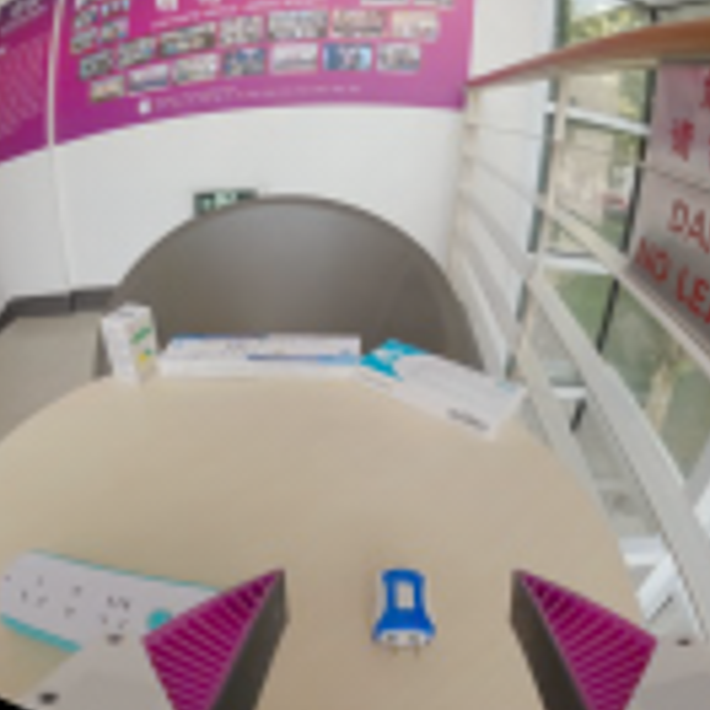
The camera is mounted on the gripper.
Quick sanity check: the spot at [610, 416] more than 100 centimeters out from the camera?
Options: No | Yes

No

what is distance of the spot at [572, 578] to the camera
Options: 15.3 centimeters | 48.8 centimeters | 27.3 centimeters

27.3 centimeters

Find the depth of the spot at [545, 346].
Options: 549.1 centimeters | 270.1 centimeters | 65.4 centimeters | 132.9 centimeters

270.1 centimeters

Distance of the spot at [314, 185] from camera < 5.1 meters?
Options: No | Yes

Yes

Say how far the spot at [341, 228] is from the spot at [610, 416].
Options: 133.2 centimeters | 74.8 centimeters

74.8 centimeters

